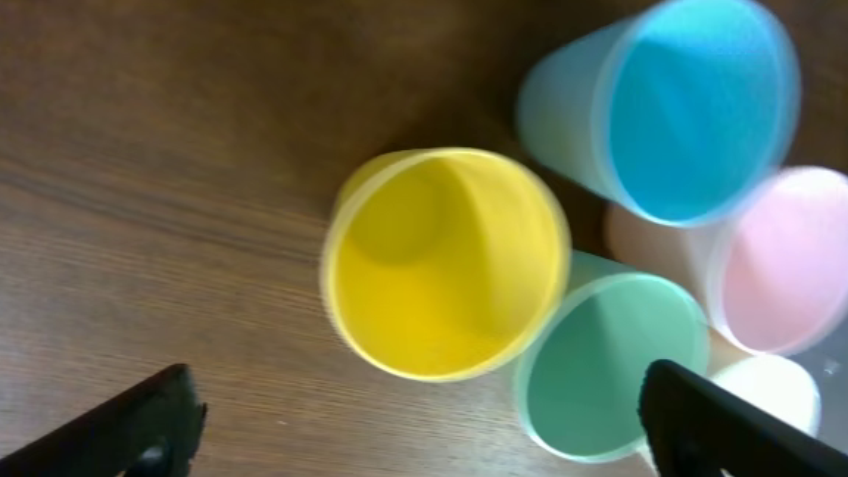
To close the sideways distance to the blue cup at pixel column 657, row 108, should the arm shift left or right as seen by the wrist camera?
[A] left
[B] right
=> B
Taking error as where the robot ended minus where it should be, in image x increasing rightward: if it should be at the yellow cup at pixel column 448, row 248 but ended at the green cup at pixel column 627, row 321, is the error negative or positive?
[A] negative
[B] positive
=> B
Imagine wiping the image blank with a sideways stroke beginning at the left border. Does the green cup at pixel column 627, row 321 vanish ahead of the centre point?
[A] no
[B] yes
=> A
Suppose a fan blew on the pink cup at pixel column 772, row 267 from the side that faces the centre of the picture. Which way would it get pushed, left or right?
[A] left
[B] right
=> B
Is the gripper's right side, from the camera's view, the side facing the blue cup at pixel column 657, row 108?
[A] yes
[B] no
=> A
